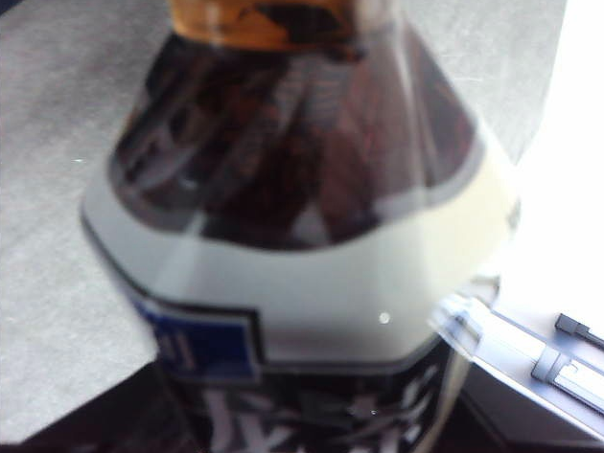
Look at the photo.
### Tell me the distance between the camera and the surface at 97,208. Answer in a sentence.
The surface at 97,208 sits about 19.7 centimeters away.

### Which is the more faraway one, the surface at 342,441 or the surface at 267,151? Answer in a sentence.
The surface at 267,151 is the farther one.

### The surface at 249,272 and the surface at 341,214: which is further from the camera? Tell me briefly.
The surface at 341,214, by depth.

### Estimate the true distance between the surface at 341,214 and the surface at 267,151. Tell me briefly.
~4.7 centimeters

